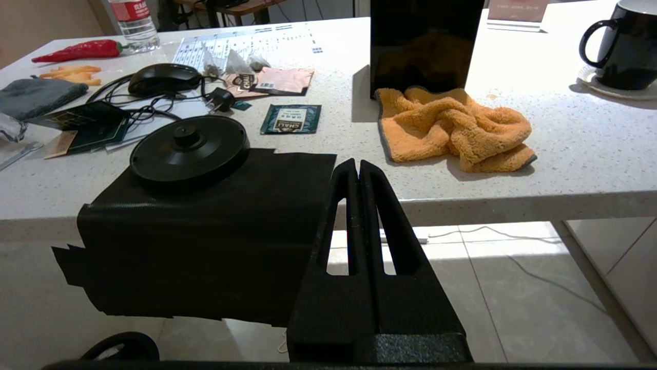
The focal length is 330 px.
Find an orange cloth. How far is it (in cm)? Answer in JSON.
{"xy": [434, 125], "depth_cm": 38.1}
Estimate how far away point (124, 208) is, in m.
0.354
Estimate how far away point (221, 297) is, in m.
0.410
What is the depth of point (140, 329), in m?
1.069
